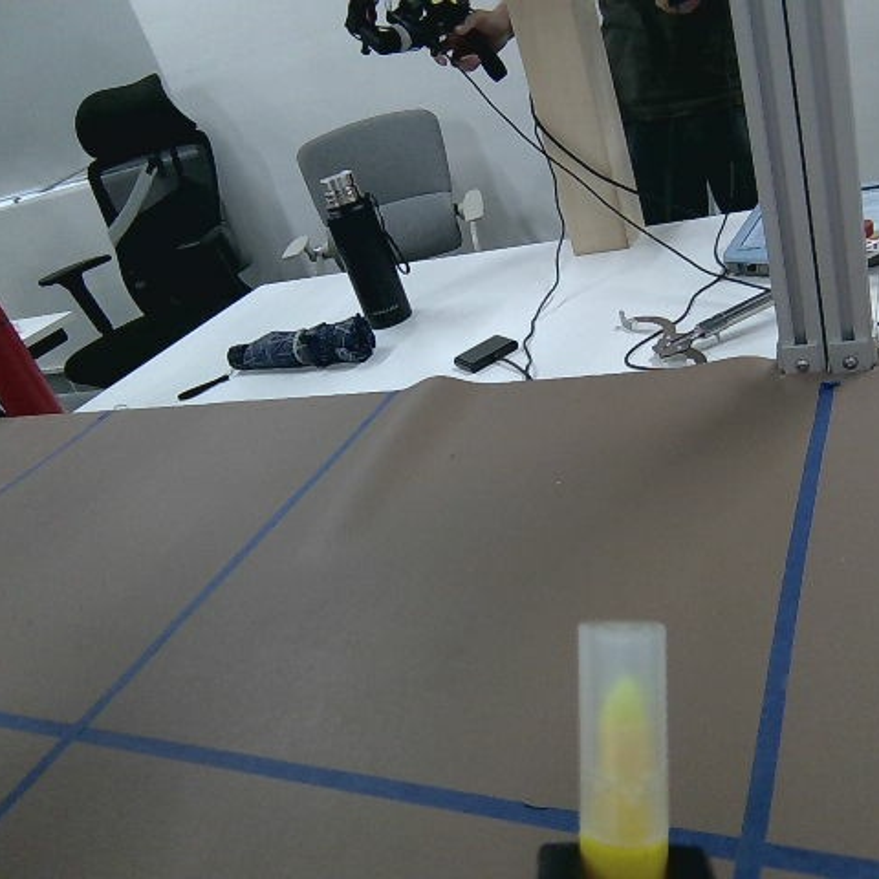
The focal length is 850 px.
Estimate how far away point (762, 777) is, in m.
0.354
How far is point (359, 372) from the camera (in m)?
1.148
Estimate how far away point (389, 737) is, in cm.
43.0
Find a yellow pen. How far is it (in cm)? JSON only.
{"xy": [621, 654], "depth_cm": 15.2}
